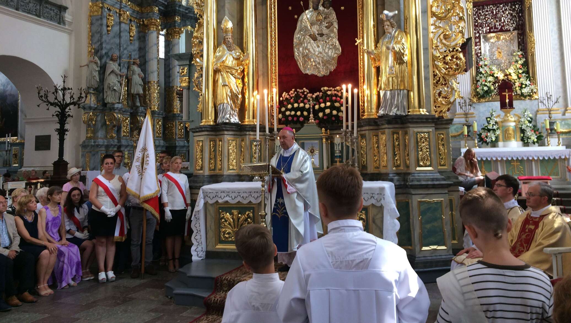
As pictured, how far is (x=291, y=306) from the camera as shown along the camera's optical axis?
1.79m

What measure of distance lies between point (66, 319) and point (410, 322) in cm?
431

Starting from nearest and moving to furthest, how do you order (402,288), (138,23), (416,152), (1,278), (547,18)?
1. (402,288)
2. (1,278)
3. (416,152)
4. (547,18)
5. (138,23)

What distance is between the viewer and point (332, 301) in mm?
1786

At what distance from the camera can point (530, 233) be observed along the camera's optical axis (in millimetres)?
3779

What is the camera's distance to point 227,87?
7281mm

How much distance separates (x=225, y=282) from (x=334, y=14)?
5.15 metres

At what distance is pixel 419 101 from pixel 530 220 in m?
3.21

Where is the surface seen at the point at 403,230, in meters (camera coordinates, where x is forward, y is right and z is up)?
(6.34, 1.77, -1.04)

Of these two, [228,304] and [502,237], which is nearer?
[502,237]

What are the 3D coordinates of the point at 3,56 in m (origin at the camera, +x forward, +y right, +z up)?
(13.99, -9.35, 3.50)

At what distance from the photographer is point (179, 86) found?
19531mm

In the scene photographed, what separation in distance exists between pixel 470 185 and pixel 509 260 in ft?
20.3

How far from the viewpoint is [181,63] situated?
11305mm

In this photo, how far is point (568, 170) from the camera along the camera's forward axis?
36.1ft

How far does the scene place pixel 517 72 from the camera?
47.6 ft

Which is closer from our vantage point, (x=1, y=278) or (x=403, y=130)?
(x=1, y=278)

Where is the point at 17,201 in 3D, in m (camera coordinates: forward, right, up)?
(5.95, -3.79, -0.56)

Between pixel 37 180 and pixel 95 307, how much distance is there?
9.45 metres

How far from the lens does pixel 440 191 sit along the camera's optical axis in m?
6.33

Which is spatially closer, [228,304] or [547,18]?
[228,304]

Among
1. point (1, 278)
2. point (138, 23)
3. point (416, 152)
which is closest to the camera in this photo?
point (1, 278)

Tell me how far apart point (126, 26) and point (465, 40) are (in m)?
13.7
